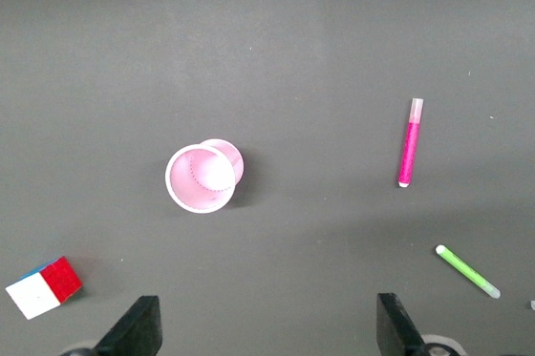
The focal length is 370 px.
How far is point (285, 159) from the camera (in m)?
0.57
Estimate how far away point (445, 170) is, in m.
0.57
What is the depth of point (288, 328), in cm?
62.7
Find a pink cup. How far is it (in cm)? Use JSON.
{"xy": [204, 172], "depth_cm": 56.1}
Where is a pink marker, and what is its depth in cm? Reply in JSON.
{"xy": [417, 103], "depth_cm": 54.1}
